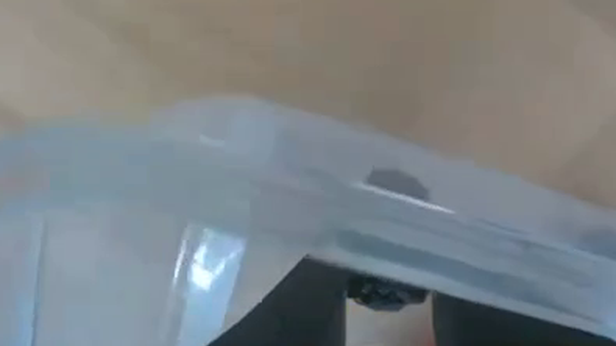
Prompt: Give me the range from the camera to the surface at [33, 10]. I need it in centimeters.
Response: around 12.1 cm

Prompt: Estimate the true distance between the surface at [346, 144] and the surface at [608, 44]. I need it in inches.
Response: around 2.6 in

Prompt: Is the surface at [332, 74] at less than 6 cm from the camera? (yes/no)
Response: no

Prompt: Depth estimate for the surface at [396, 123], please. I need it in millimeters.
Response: around 127 mm

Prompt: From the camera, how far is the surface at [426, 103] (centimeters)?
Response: around 12.4 cm

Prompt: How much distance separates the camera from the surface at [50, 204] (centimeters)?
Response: around 14.7 cm

